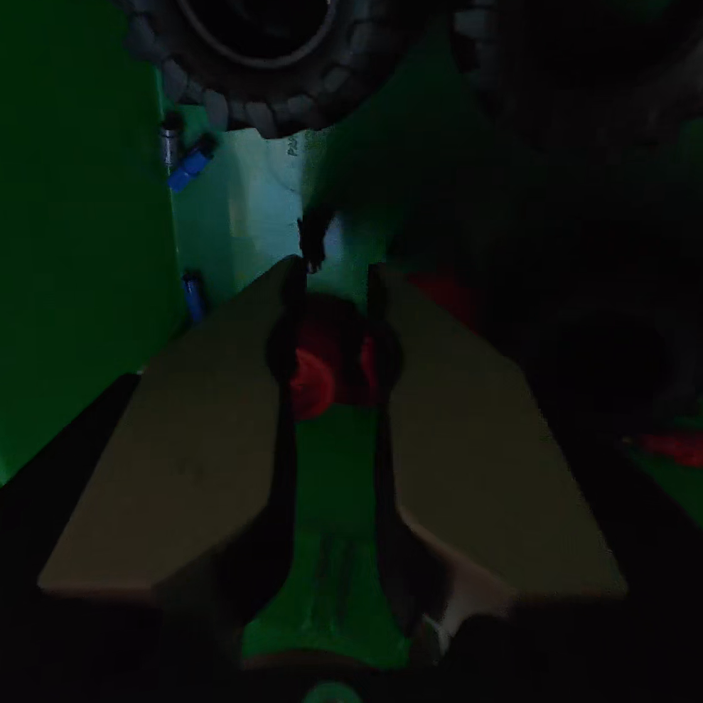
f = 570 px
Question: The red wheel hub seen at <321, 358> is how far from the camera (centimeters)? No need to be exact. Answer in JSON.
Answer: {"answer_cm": 16}

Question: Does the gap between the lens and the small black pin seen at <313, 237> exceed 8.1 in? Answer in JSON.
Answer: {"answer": false}

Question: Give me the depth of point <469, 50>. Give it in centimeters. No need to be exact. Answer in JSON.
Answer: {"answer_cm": 10}

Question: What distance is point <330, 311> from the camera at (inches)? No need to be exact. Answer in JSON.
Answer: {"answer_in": 7}

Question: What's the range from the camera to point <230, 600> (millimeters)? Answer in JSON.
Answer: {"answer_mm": 72}

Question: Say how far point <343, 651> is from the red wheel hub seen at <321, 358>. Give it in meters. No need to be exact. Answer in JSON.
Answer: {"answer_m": 0.07}

